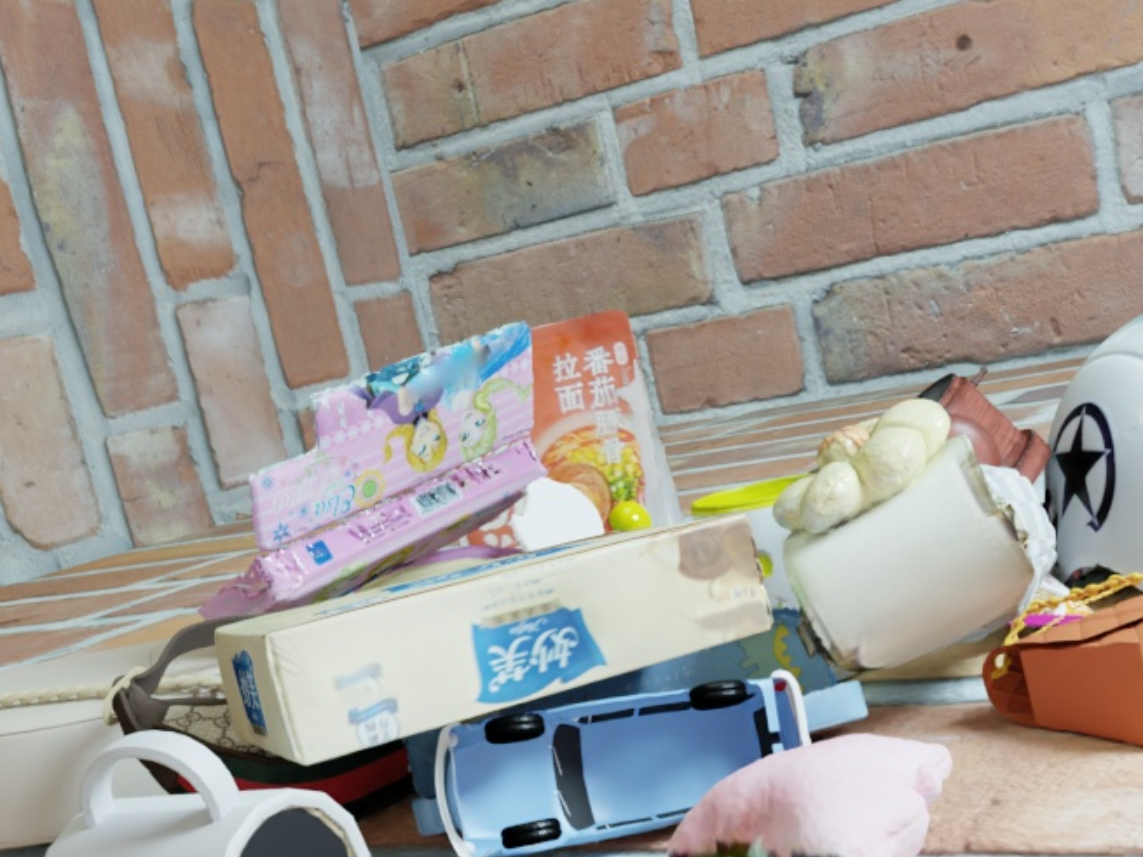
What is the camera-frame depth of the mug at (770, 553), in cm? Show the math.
Opposite edges: (763, 480), (810, 689)
Actual size across the line of sight ≈ 11.7 cm
Size in the image = √((810 - 763)² + (689 - 480)²) = 214 px
Focal length ≈ 1600 px
Distance = focal length · actual size / size in the image = 1600 · 11.7 / 214 = 87.5 cm
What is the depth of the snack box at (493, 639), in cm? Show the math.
Opposite edges: (226, 706), (760, 576)
Actual size across the line of sight ≈ 24.0 cm
Size in the image = √((760 - 226)² + (706 - 576)²) = 550 px
Distance = focal length · actual size / size in the image = 1600 · 24.0 / 550 = 69.8 cm
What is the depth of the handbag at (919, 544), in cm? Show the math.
Opposite edges: (808, 637), (1041, 495)
Actual size across the line of sight ≈ 13.2 cm
Size in the image = √((1041 - 808)² + (637 - 495)²) = 273 px
Distance = focal length · actual size / size in the image = 1600 · 13.2 / 273 = 77.4 cm
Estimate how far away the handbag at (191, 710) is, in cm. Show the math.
Opposite edges: (165, 643), (387, 807)
Actual size across the line of sight ≈ 13.7 cm
Size in the image = √((387 - 165)² + (807 - 643)²) = 276 px
Distance = focal length · actual size / size in the image = 1600 · 13.7 / 276 = 79.4 cm
